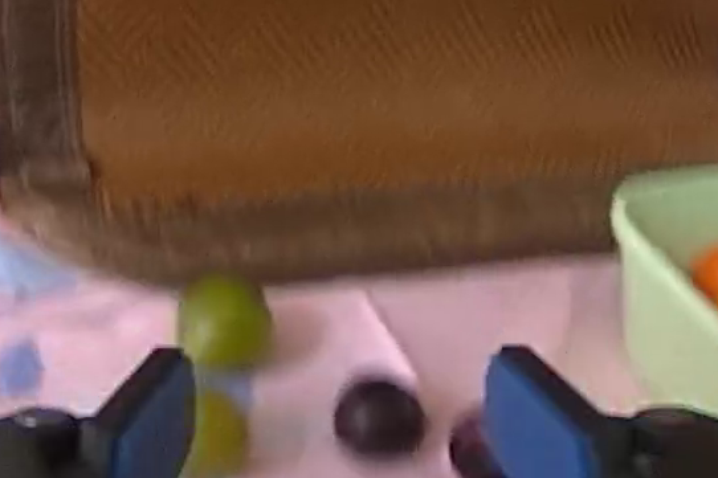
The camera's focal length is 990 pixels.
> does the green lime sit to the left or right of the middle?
Left.
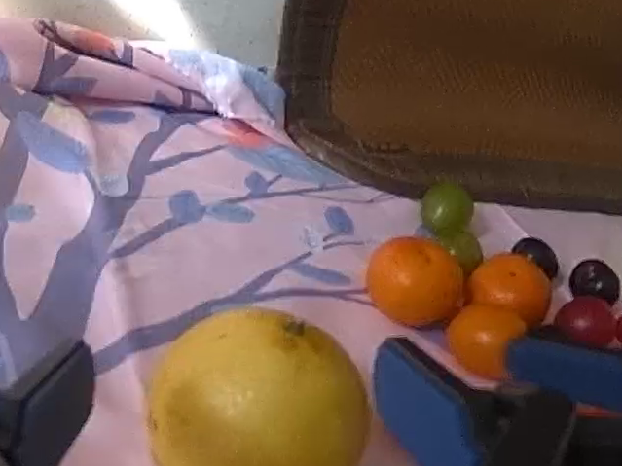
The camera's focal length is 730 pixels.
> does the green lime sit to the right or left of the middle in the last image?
Right.
